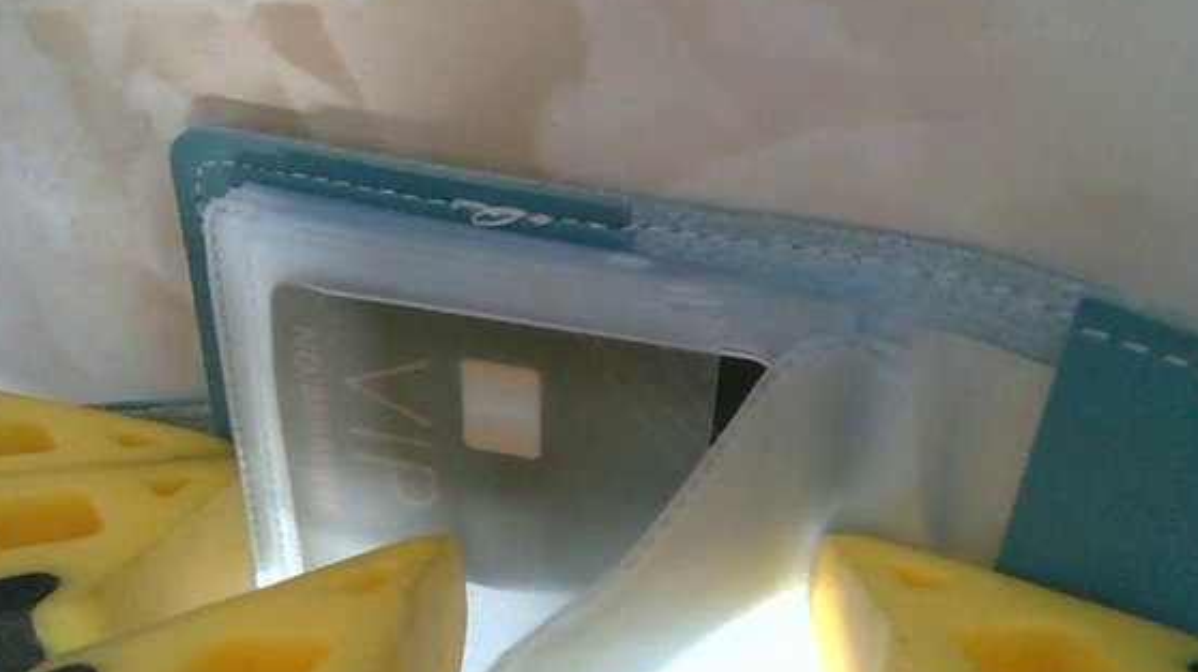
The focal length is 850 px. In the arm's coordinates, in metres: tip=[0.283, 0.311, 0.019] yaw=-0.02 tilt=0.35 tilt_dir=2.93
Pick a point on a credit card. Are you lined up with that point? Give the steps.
Credit card: at (499, 419)
Where the gripper would land: (643, 575)
Gap right in the picture ≈ -0.015 m
Gap up in the picture ≈ 0.018 m
Picture right, in the arm's axes = (cos(yaw), sin(yaw)) = (cos(-0.02), sin(-0.02)) = (1.000, -0.020)
Picture up, in the arm's axes = (-sin(yaw), cos(yaw)) = (0.020, 1.000)
Move = gap right × picture right + gap up × picture up = -0.015 × (1.000, -0.020) + 0.018 × (0.020, 1.000) = (-0.015, 0.018) m
Goal = tip + move = (0.283, 0.311) + (-0.015, 0.018) = (0.268, 0.329) m
Length of the move = √((-0.015)² + 0.018²) = 0.023 m
Lined up (within 0.02 m)? 0.023 ≥ 0.02, so no
